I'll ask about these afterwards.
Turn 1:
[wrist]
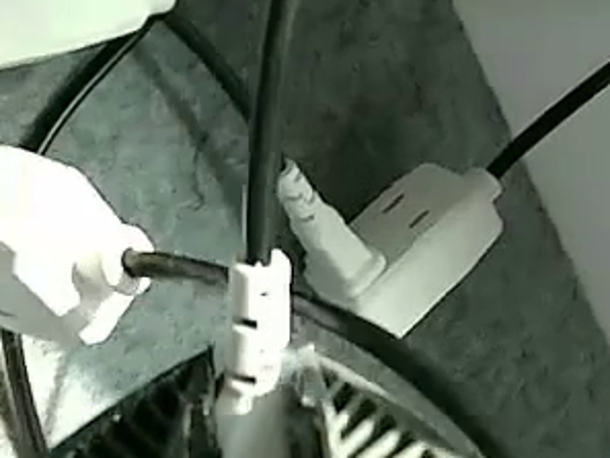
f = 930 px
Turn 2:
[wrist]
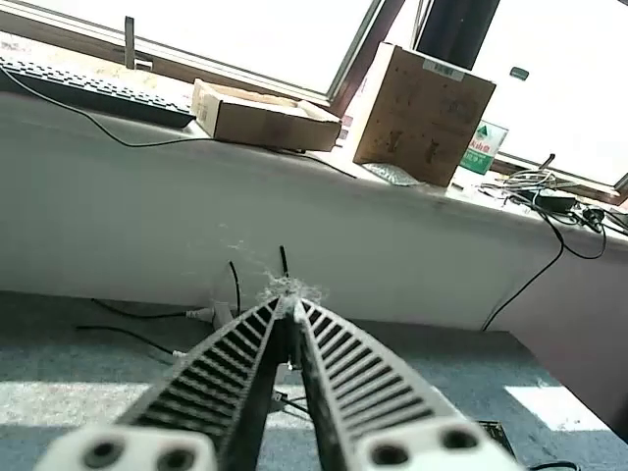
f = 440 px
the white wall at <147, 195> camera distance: 20.8 inches.
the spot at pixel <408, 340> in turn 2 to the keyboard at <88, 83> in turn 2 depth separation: 7.8 inches.
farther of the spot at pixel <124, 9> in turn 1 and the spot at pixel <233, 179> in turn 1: The spot at pixel <233, 179> in turn 1.
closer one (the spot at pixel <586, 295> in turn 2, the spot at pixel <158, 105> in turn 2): The spot at pixel <158, 105> in turn 2.
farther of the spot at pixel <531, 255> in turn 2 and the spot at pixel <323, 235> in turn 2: The spot at pixel <531, 255> in turn 2.
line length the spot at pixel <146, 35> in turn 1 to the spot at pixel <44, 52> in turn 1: 2.6 inches.
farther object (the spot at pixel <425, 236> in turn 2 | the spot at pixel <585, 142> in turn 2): The spot at pixel <585, 142> in turn 2.
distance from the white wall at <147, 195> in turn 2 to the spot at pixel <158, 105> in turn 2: 4.2 inches.
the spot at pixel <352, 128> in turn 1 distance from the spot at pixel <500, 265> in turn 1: 4.0 inches.
